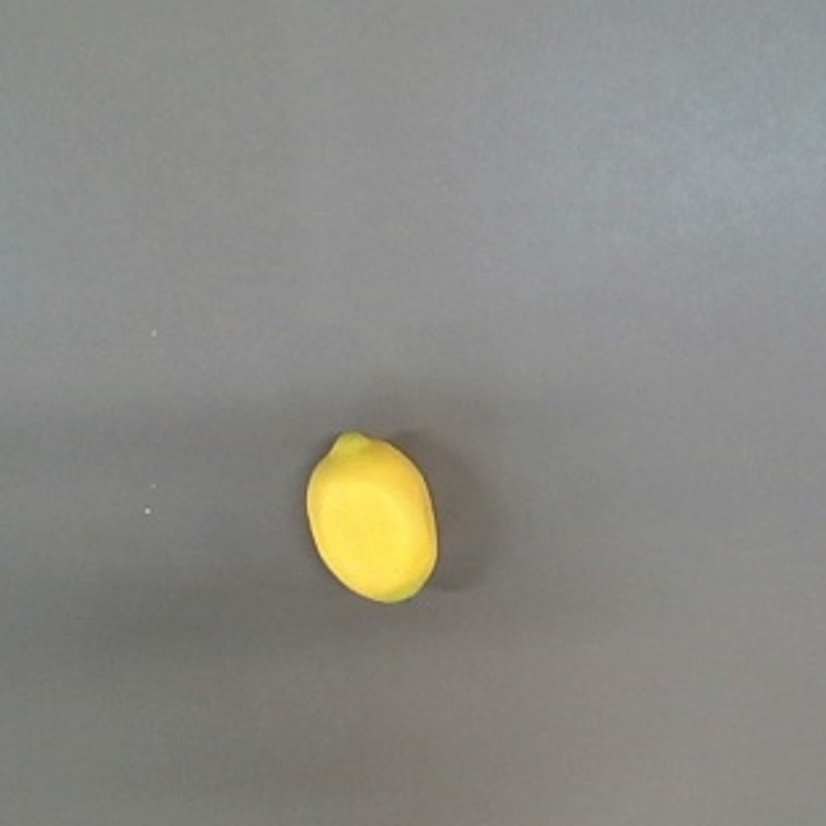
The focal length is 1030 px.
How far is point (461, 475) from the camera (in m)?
0.56
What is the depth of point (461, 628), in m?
0.59
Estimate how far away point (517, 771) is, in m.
0.61
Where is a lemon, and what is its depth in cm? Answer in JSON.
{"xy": [369, 499], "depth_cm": 51.5}
